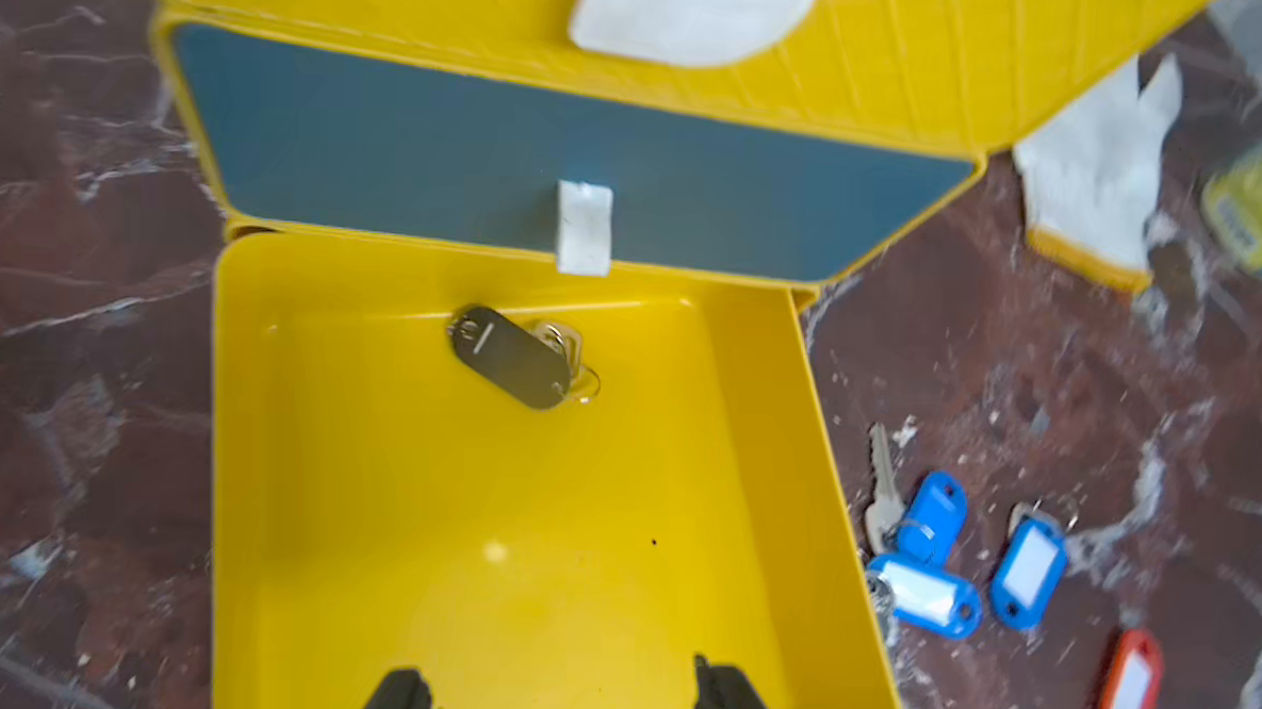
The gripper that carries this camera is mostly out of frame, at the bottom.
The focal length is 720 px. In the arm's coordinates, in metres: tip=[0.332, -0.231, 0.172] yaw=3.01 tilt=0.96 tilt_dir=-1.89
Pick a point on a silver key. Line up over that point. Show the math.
Silver key: pixel (882, 513)
Spot straight below the gripper: (435, 692)
Offset right in the picture: about 0.181 m
Offset up in the picture: about 0.061 m
Picture right, in the arm's axes = (cos(yaw), sin(yaw)) = (cos(3.01), sin(3.01)) = (-0.991, 0.131)
Picture up, in the arm's axes = (-sin(yaw), cos(yaw)) = (-0.131, -0.991)
Move = offset right * picture right + offset up * picture up = 0.181 * (-0.991, 0.131) + 0.061 * (-0.131, -0.991) = (-0.187, -0.037) m
Target = tip + move = (0.332, -0.231) + (-0.187, -0.037) = (0.145, -0.268) m
Length of the move = sqrt((-0.187)^2 + (-0.037)^2) = 0.191 m
Lined up before moving (within 0.02 m)? 0.191 >= 0.02, so no
